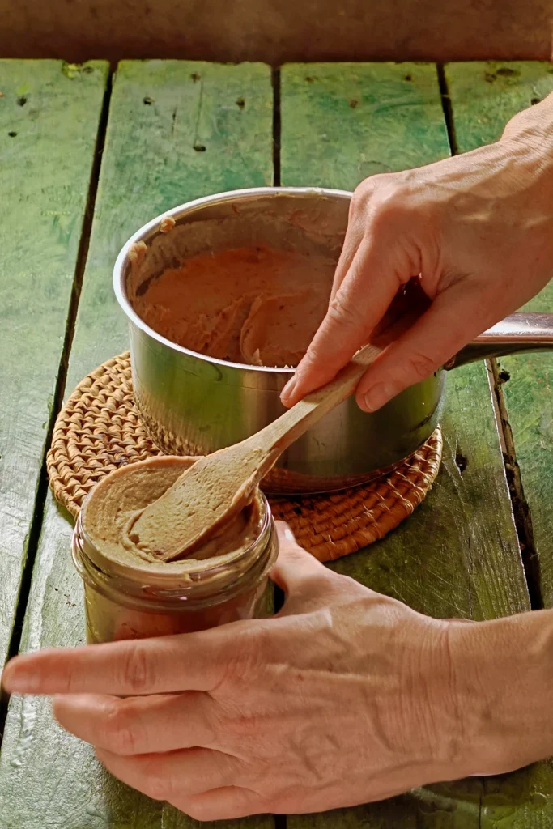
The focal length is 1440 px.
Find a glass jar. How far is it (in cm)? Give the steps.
Location: (175, 590)
Edge pixels: (85, 600), (268, 576)
Apparent size = √((268 − 85)² + (600 − 576)²) = 185 px
Actual size ≈ 7.7 cm
Depth = focal length × actual size ÷ apparent size = 1440 × 7.7 ÷ 185 = 59.9 cm
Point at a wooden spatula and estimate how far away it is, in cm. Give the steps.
Location: (233, 474)
Edge pixels: (141, 549), (380, 350)
Apparent size = √((380 − 141)² + (549 − 350)²) = 311 px
Actual size ≈ 13.5 cm
Depth = focal length × actual size ÷ apparent size = 1440 × 13.5 ÷ 311 = 62.5 cm
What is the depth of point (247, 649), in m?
0.600
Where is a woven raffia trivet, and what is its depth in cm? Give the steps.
Location: (309, 518)
Edge pixels: (54, 428), (409, 512)
Apparent size = √((409 − 54)² + (512 − 428)²) = 365 px
Actual size ≈ 19.5 cm
Depth = focal length × actual size ÷ apparent size = 1440 × 19.5 ÷ 365 = 76.9 cm
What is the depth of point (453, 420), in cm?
83.0
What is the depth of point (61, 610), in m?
0.712
